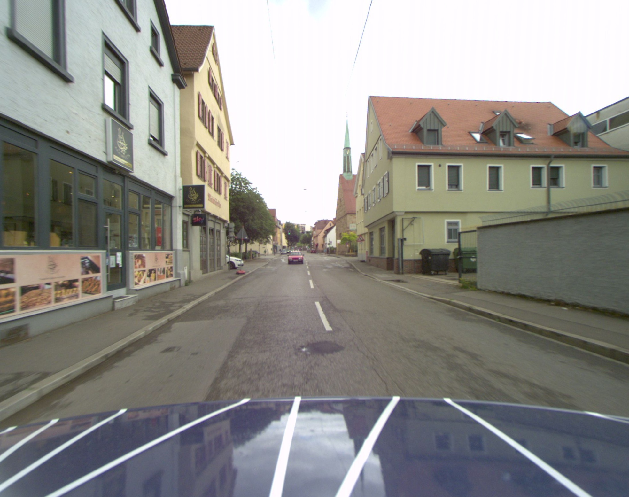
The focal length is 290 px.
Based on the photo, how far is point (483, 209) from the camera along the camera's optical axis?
17512 millimetres

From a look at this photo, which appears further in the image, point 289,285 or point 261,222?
point 261,222

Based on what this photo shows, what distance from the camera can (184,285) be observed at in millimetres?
11429

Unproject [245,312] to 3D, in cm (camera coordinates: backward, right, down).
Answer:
(-794, -193, 176)

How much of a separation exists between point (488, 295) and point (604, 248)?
356cm

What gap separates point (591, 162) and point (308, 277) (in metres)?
18.3

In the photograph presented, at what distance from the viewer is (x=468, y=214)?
1757 cm

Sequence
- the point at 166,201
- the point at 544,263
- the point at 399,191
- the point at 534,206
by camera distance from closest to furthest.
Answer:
the point at 544,263 < the point at 166,201 < the point at 399,191 < the point at 534,206

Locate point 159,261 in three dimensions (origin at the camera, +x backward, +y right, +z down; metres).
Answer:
(-9.81, -5.41, 0.45)

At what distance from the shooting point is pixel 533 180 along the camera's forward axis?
17.9m

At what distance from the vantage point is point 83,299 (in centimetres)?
609

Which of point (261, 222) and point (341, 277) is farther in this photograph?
point (261, 222)

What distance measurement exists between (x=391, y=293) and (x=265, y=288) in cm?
527

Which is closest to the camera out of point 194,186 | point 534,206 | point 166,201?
point 166,201

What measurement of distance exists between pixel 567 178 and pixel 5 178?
25.3 meters

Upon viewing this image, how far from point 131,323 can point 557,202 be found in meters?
22.3

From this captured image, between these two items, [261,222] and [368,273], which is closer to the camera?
[368,273]

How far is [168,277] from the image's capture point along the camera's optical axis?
1050cm

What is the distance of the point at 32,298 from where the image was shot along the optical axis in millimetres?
4869

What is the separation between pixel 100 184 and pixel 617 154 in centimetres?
2650

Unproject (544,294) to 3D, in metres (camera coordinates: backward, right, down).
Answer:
(-7.69, 5.77, 1.17)

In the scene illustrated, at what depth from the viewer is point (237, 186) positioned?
123ft

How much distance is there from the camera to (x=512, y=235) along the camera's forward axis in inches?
343
